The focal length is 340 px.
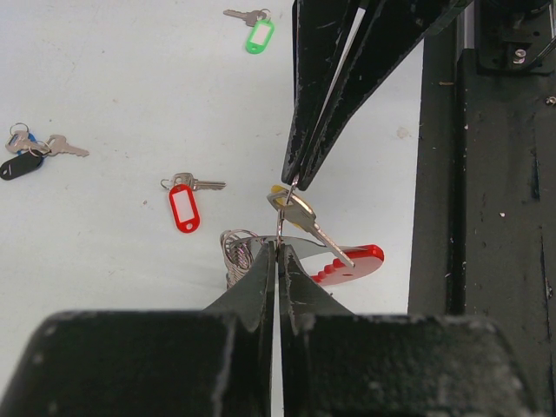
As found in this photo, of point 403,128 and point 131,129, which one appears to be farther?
point 131,129

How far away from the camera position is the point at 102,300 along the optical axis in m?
0.295

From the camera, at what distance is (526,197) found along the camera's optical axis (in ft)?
0.965

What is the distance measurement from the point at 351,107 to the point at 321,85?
0.040 feet

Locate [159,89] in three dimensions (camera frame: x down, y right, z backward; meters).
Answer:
(-0.135, -0.134, -0.373)

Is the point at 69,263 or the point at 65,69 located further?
the point at 65,69

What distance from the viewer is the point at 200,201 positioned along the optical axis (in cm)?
32.1

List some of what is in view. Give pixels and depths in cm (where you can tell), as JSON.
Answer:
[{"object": "wire", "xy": [280, 218]}, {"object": "keyring", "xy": [358, 259]}, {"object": "key", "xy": [307, 220], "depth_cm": 14.9}]

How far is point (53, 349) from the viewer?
0.107 ft

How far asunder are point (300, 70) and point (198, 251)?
0.228 metres

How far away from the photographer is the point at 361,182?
31.5 centimetres

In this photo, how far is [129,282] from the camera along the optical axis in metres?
0.298

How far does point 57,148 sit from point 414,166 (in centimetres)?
36.3

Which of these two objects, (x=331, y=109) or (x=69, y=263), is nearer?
(x=331, y=109)

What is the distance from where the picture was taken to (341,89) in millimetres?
108

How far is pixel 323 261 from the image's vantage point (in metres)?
0.287

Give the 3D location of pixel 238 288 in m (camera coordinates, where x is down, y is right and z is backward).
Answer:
(0.022, -0.012, -0.095)

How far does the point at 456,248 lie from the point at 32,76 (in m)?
0.493
